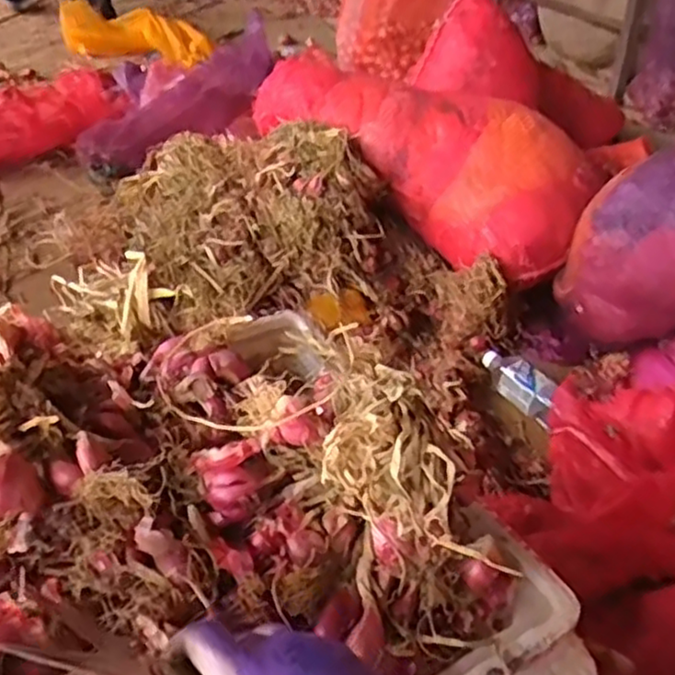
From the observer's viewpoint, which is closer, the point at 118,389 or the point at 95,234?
the point at 118,389

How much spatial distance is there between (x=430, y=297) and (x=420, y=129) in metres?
0.333

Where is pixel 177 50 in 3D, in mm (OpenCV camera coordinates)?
(-547, -984, 2388)

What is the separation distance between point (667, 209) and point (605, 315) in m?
0.235

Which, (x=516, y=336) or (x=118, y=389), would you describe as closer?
(x=118, y=389)

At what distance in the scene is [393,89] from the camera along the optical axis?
141.5 cm

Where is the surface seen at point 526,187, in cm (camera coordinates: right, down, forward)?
(34.6, -27.6, 127.8)

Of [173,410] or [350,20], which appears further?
[350,20]

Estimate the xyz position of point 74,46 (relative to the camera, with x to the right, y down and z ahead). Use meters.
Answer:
(-0.891, -0.988, 2.366)

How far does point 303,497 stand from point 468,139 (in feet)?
3.314

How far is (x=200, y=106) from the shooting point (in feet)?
5.690

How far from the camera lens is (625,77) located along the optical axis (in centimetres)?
233.5

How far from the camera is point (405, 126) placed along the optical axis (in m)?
1.390

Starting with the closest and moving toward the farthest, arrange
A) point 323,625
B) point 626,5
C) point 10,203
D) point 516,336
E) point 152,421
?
point 323,625, point 152,421, point 516,336, point 10,203, point 626,5

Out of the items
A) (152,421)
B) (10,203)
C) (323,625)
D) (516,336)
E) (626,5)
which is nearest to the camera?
(323,625)

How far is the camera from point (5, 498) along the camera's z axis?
0.399 m

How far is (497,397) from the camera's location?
4.120 ft

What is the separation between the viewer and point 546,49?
2558 mm

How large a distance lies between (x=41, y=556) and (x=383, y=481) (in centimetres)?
23.0

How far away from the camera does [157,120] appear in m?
1.729

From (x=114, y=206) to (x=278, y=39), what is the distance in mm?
1399

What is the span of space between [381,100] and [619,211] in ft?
1.710

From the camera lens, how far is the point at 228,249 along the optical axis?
127.1cm
